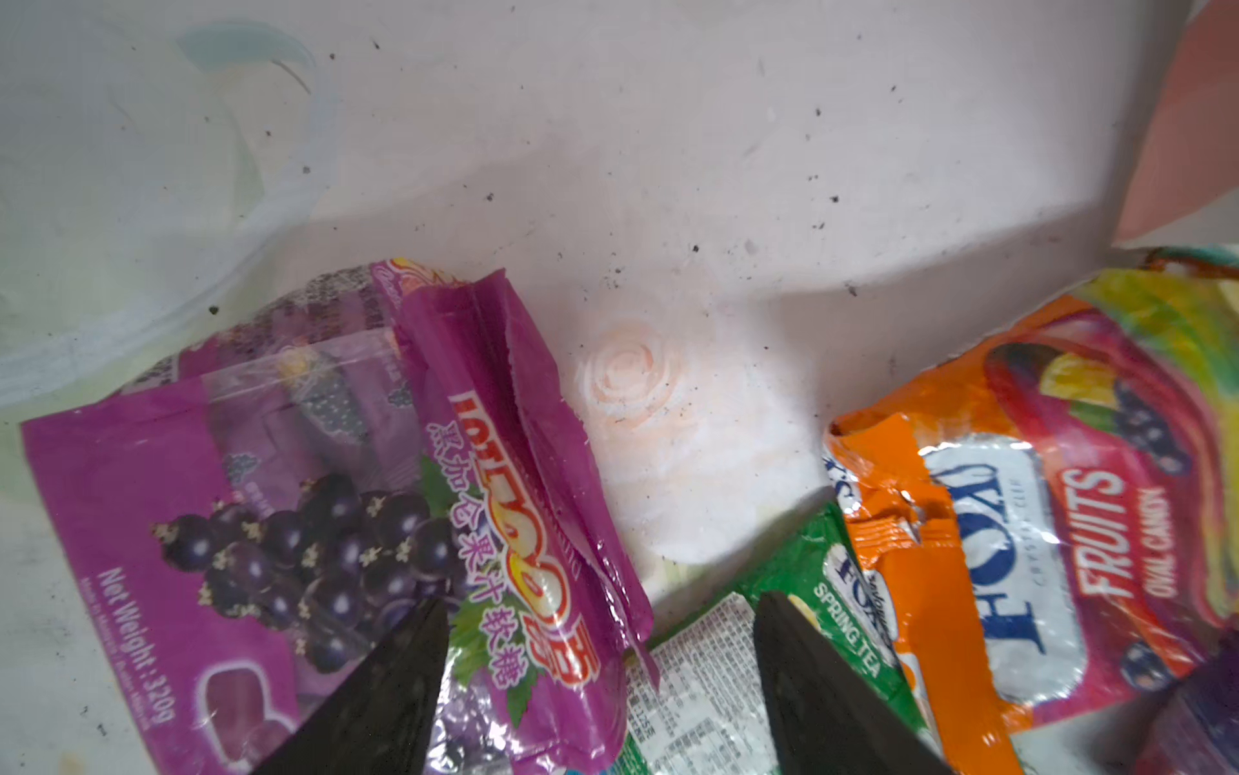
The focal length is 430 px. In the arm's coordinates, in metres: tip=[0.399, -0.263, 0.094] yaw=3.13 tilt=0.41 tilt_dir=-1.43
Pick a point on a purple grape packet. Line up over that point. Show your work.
Purple grape packet: at (302, 524)
Where the gripper would land: (609, 537)
Offset right in the image: about -0.084 m
Offset up in the image: about 0.011 m
Image right, in the arm's axes = (cos(yaw), sin(yaw)) = (cos(3.13), sin(3.13)) = (-1.000, 0.012)
Image up, in the arm's axes = (-sin(yaw), cos(yaw)) = (-0.012, -1.000)
Move = offset right * image right + offset up * image up = -0.084 * (-1.000, 0.012) + 0.011 * (-0.012, -1.000) = (0.084, -0.012) m
Target = tip + move = (0.399, -0.263) + (0.084, -0.012) = (0.483, -0.275) m
Distance to move = sqrt(0.084^2 + (-0.012)^2) = 0.085 m
Already lined up (within 0.02 m)? 0.085 >= 0.02, so no
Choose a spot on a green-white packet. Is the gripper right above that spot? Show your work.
Green-white packet: at (710, 685)
Where the gripper would land: (609, 537)
Offset right in the image: about 0.036 m
Offset up in the image: about -0.057 m
Image right, in the arm's axes = (cos(yaw), sin(yaw)) = (cos(3.13), sin(3.13)) = (-1.000, 0.012)
Image up, in the arm's axes = (-sin(yaw), cos(yaw)) = (-0.012, -1.000)
Move = offset right * image right + offset up * image up = 0.036 * (-1.000, 0.012) + (-0.057) * (-0.012, -1.000) = (-0.035, 0.057) m
Target = tip + move = (0.399, -0.263) + (-0.035, 0.057) = (0.364, -0.206) m
Distance to move = sqrt((-0.035)^2 + 0.057^2) = 0.067 m
Lined up (within 0.02 m)? 0.067 >= 0.02, so no
